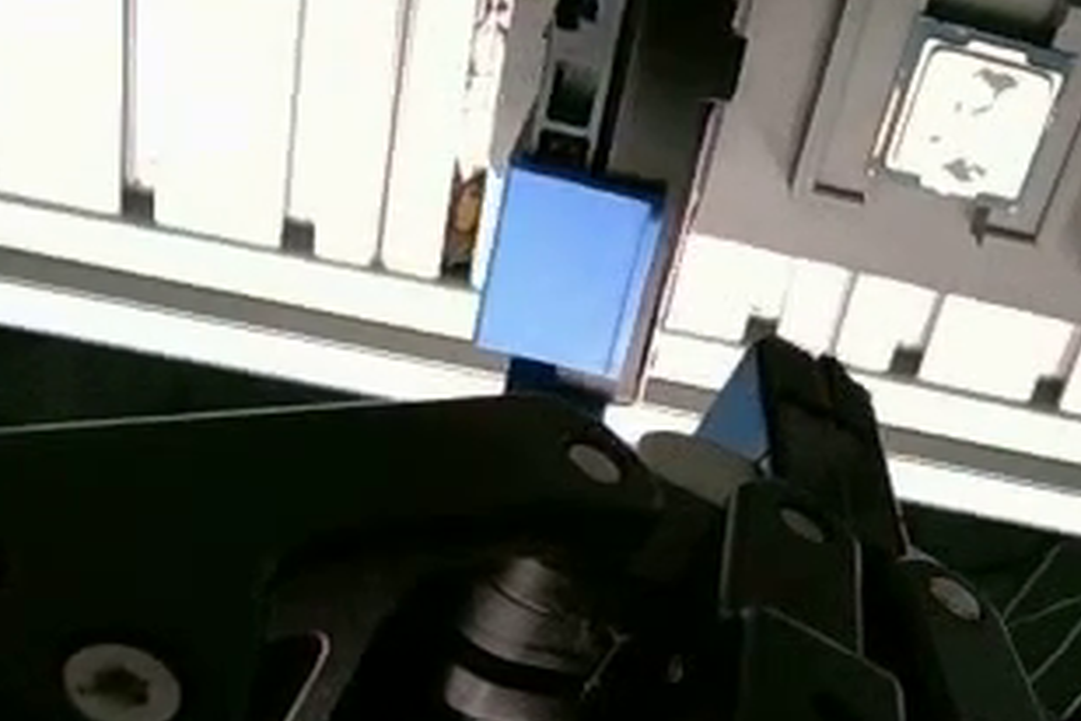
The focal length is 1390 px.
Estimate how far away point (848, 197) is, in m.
0.322
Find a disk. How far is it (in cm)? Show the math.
Location: (568, 271)
Edge pixels: (488, 261), (649, 293)
Apparent span = sqrt((649 - 488)**2 + (293 - 261)**2) = 164 px
Actual span ~ 2.2 cm
Depth = focal length * actual span / apparent span = 1390 * 2.2 / 164 = 18.6 cm
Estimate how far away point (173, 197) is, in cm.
34.1
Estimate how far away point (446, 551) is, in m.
0.101
